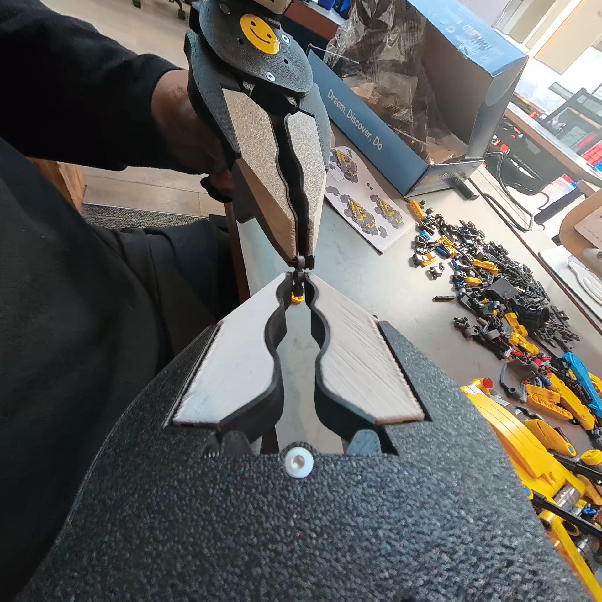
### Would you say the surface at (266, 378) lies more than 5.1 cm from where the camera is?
Yes.

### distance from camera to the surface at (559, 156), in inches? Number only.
54.4

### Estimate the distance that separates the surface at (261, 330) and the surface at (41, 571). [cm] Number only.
6.8

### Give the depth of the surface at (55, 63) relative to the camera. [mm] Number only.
191

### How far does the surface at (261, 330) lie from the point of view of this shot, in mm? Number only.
93

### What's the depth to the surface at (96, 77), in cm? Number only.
19.7

